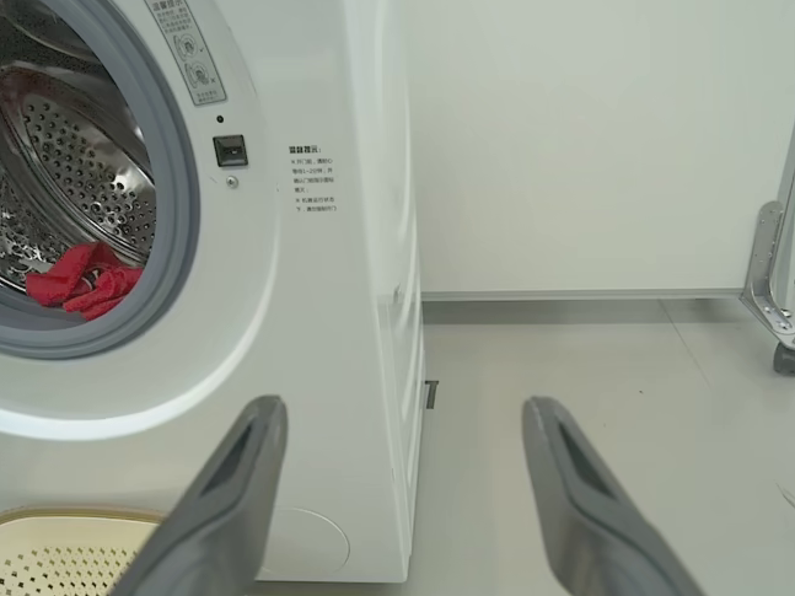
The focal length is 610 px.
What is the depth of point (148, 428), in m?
0.520
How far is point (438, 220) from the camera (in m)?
1.001
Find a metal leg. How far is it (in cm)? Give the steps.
Pixel: (759, 302)
Edges: (757, 224), (785, 374)
Size in pixels = √((785 − 757)² + (374 − 224)²) = 153 px
Actual size ≈ 23.8 cm
Depth = focal length × actual size / size in pixels = 610 × 23.8 / 153 = 94.9 cm
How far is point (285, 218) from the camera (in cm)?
41.2
